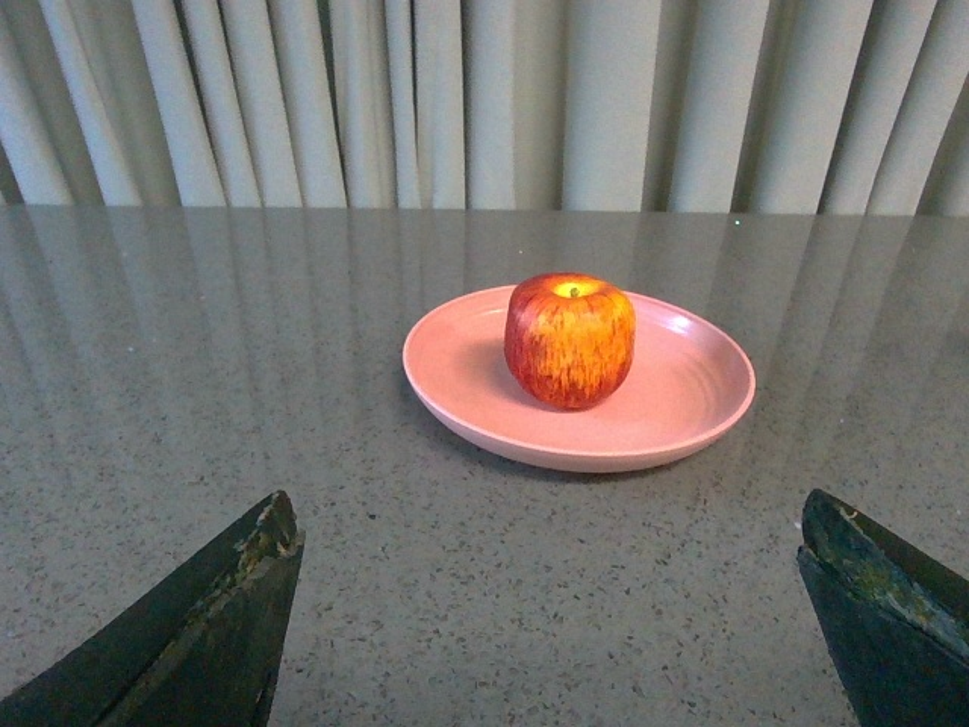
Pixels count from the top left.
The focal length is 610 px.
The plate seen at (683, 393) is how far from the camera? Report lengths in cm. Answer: The camera is 34.8 cm from the plate seen at (683, 393).
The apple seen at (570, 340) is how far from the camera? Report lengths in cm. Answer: The camera is 29.7 cm from the apple seen at (570, 340).
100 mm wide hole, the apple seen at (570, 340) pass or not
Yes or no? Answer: yes
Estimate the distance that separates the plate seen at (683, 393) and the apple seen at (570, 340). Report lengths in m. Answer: It comes to 0.093 m.
